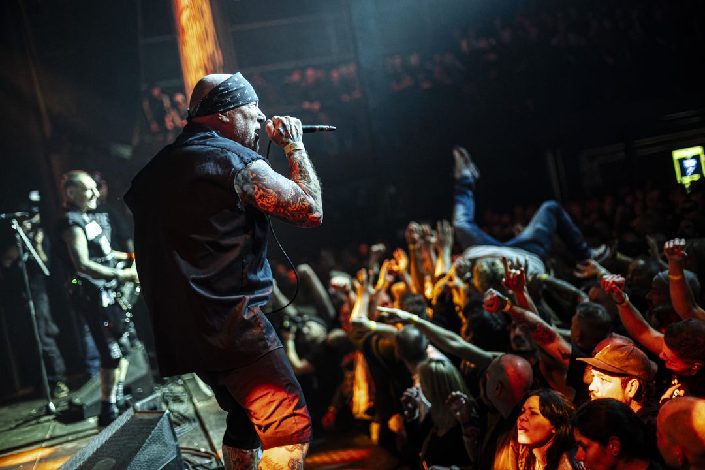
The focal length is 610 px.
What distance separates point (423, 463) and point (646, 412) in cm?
127

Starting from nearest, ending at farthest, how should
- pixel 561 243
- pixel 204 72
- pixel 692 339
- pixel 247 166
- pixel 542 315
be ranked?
pixel 247 166 < pixel 692 339 < pixel 542 315 < pixel 204 72 < pixel 561 243

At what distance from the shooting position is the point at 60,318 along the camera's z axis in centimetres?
455

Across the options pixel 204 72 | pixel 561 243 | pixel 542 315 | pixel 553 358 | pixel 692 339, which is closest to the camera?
pixel 692 339

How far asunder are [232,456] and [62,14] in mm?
4237

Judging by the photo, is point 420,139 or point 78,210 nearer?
point 78,210

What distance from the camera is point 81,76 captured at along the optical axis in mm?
4949

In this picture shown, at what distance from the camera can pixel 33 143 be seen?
4.77 meters

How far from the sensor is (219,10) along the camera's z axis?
17.6ft

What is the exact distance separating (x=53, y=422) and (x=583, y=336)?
3.65 meters

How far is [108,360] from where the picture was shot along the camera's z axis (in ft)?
14.9

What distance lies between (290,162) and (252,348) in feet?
1.76

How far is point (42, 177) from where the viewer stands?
15.4 ft

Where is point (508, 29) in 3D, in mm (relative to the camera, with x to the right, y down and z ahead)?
(2418, -3175, 9359)

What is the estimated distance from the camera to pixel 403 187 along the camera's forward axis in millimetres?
9828

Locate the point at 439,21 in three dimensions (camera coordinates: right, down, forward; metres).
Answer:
(1.49, -3.65, 10.38)

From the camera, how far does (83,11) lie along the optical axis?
4832 mm

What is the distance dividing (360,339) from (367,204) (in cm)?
585

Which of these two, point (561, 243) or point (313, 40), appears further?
point (313, 40)

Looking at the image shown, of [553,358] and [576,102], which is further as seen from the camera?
[576,102]

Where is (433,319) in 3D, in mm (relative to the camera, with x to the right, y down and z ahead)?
(562, 585, 4188)

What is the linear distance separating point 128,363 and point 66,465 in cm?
233

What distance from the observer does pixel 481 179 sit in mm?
9844
